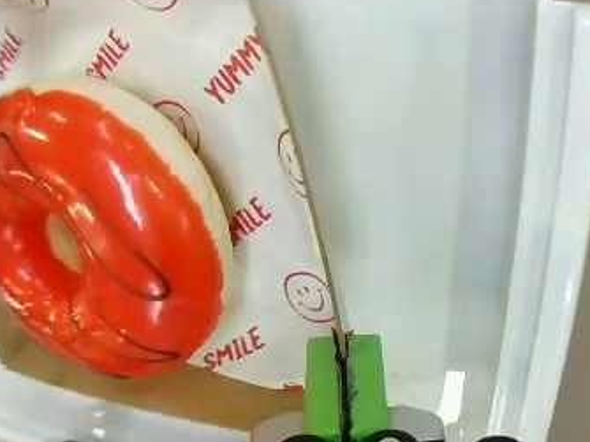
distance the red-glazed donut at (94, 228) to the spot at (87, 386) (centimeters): 9.0
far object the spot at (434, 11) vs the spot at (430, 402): spot at (430, 402)
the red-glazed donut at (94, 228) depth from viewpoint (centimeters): 15.5
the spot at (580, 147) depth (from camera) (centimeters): 14.6
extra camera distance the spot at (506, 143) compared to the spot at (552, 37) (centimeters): 2.4
